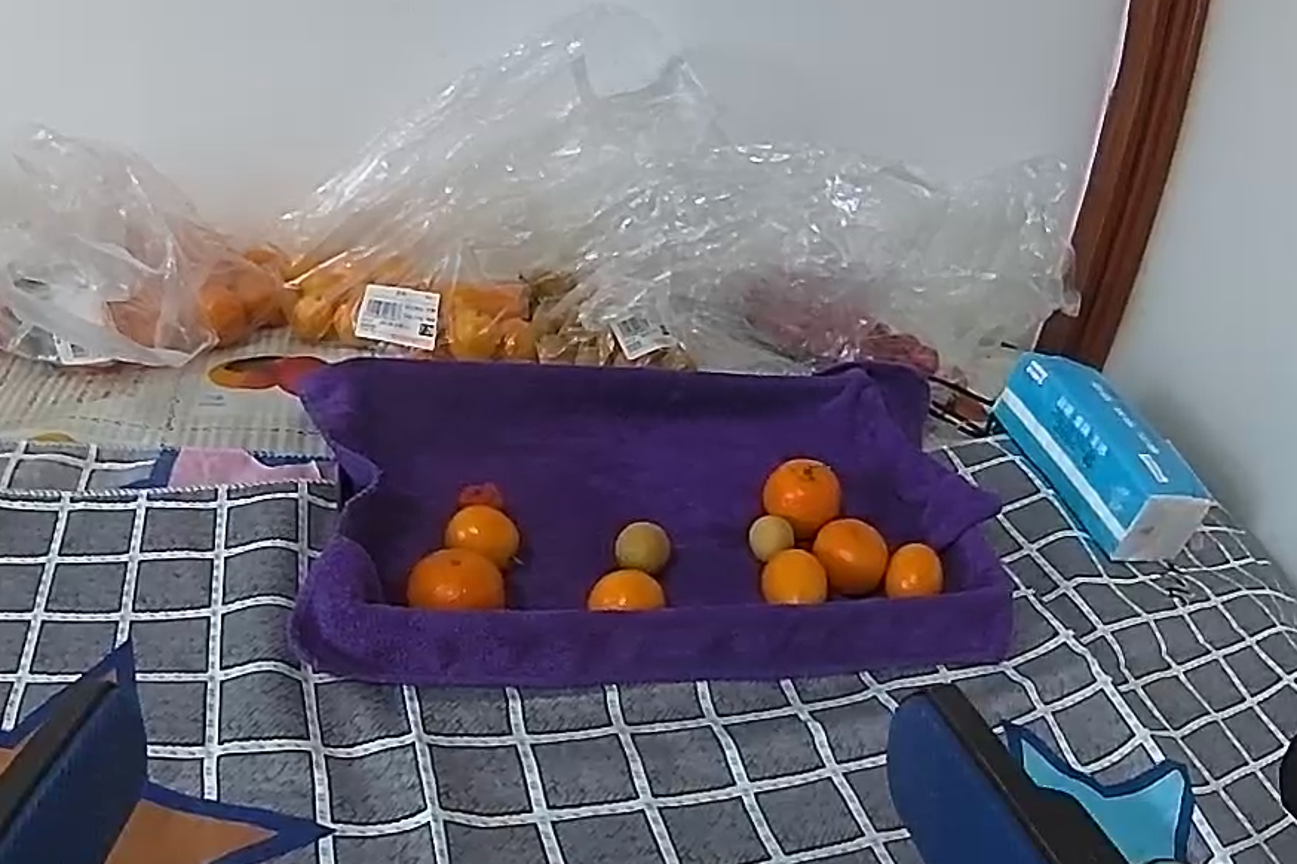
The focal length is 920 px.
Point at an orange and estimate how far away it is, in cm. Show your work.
Pixel: (445, 582)
Opposite edges: (408, 578), (502, 578)
Span in the image = 502 - 408 = 94 px
Actual span: about 4.0 cm
Distance = focal length * actual span / span in the image = 920 * 4.0 / 94 = 39.1 cm
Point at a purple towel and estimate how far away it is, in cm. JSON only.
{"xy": [586, 449], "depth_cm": 52.6}
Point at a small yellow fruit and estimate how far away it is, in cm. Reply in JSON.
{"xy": [644, 550], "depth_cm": 42.8}
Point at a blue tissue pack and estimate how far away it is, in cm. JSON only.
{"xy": [1122, 481], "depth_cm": 47.3}
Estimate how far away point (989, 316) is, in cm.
67.8
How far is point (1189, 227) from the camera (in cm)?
64.3
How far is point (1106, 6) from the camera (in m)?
0.634
